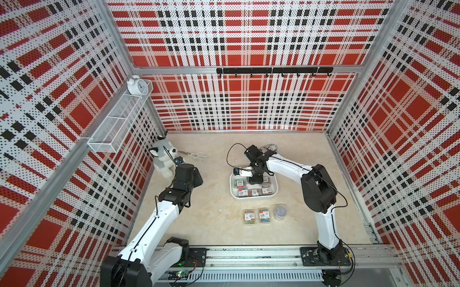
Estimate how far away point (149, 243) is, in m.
0.439
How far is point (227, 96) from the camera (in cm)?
107.8
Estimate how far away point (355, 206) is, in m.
0.912
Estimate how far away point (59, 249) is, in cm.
54.9
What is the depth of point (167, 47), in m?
0.844
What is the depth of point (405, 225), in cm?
71.4
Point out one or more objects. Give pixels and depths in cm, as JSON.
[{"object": "aluminium base rail", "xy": [232, 256], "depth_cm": 76.1}, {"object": "white alarm clock", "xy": [135, 85], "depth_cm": 81.0}, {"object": "white wire mesh shelf", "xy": [109, 137], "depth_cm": 69.6}]
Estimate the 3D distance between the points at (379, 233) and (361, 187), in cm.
23.1
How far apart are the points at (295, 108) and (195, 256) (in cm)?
100.2
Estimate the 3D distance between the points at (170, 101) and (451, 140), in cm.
125.1
